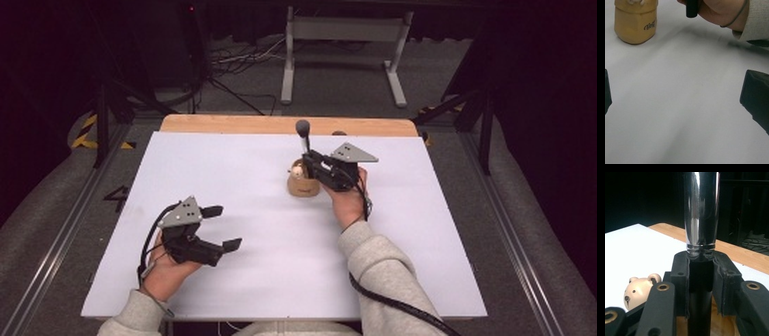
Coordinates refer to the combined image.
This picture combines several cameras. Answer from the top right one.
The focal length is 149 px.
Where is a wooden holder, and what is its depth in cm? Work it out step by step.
Pixel: (636, 21)
Edge pixels: (614, 22), (656, 22)
Apparent size = 656 - 614 = 42 px
Actual size ≈ 7.6 cm
Depth = focal length · actual size / apparent size = 149 · 7.6 / 42 = 27.0 cm
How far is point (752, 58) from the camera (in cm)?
29.6
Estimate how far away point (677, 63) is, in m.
0.264
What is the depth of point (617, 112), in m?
0.189
